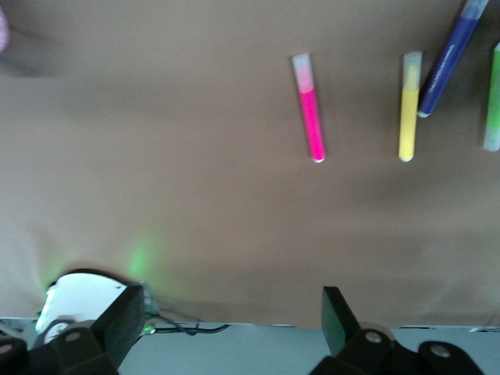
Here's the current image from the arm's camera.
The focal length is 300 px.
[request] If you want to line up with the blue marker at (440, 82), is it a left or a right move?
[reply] right
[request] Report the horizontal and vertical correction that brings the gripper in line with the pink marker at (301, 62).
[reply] right by 57 mm, then up by 174 mm
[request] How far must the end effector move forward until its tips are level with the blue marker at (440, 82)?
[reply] 146 mm
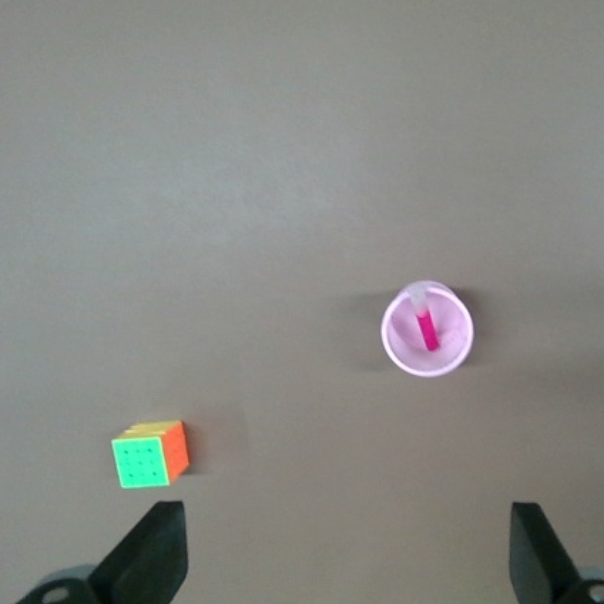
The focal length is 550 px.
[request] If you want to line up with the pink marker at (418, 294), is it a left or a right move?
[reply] right
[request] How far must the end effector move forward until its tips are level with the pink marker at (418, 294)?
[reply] 395 mm
